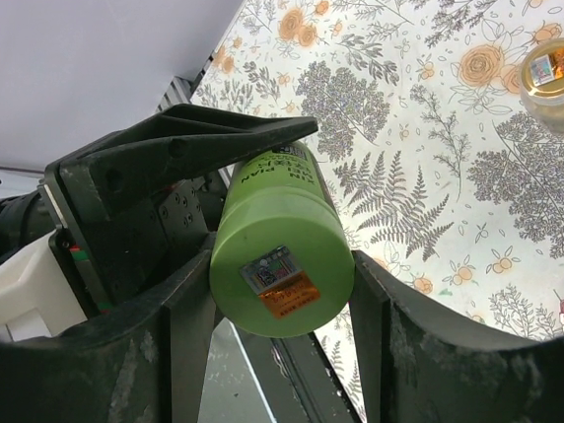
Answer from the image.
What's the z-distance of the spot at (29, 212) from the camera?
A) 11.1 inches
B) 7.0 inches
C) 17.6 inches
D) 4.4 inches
B) 7.0 inches
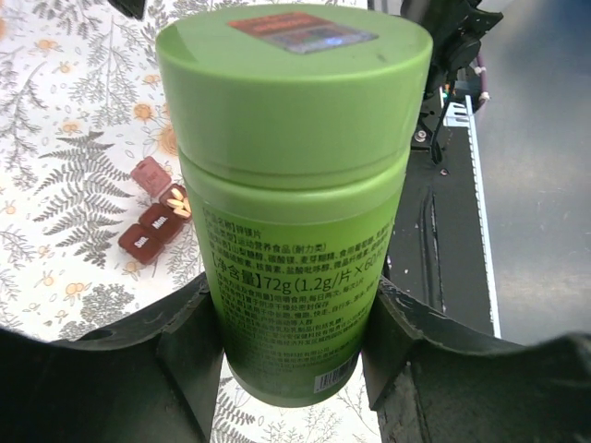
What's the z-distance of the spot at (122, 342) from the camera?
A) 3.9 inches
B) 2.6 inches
B) 2.6 inches
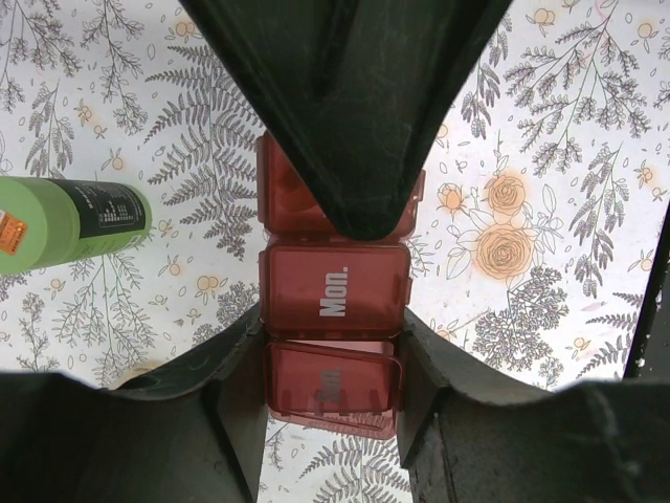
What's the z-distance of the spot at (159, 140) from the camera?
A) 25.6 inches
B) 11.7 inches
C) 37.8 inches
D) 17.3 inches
B) 11.7 inches
